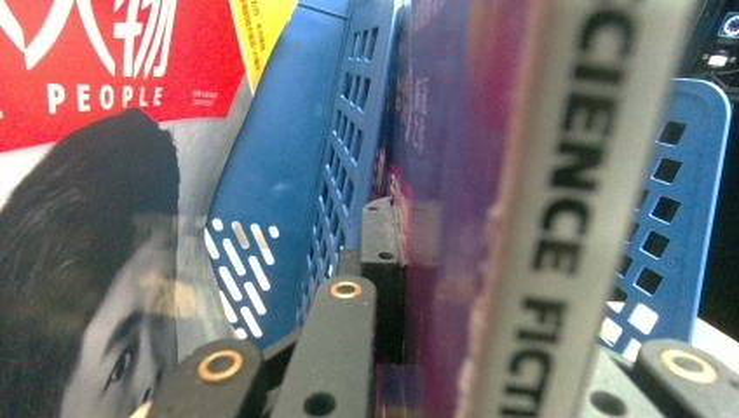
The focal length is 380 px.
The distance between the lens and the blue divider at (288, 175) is 21.8 cm.
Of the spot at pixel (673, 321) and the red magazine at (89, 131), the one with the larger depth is the spot at pixel (673, 321).
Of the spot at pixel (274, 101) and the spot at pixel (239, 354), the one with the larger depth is the spot at pixel (274, 101).
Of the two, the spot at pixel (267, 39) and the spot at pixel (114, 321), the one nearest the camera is the spot at pixel (114, 321).
